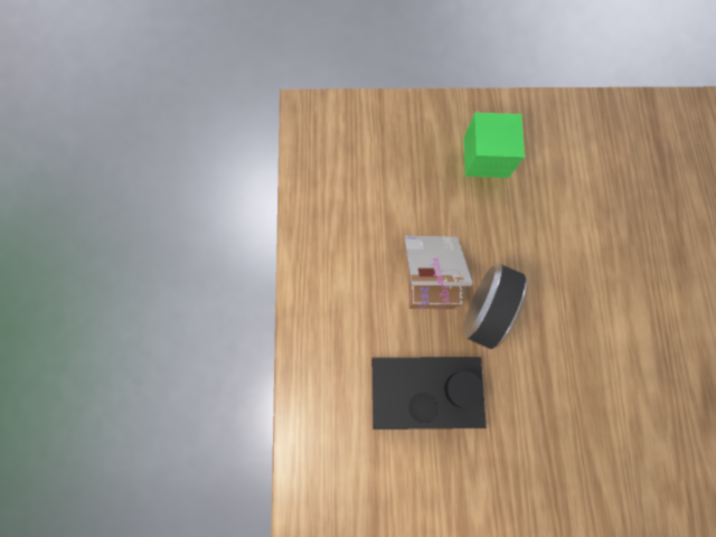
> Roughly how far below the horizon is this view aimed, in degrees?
about 75°
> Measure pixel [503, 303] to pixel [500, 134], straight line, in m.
about 0.201 meters
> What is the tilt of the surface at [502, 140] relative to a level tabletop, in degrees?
about 0°
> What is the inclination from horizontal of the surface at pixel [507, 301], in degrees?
about 4°
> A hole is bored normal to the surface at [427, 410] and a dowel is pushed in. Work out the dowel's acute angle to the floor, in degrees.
about 90°
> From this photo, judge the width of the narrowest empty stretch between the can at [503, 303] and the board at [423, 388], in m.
about 0.014 meters
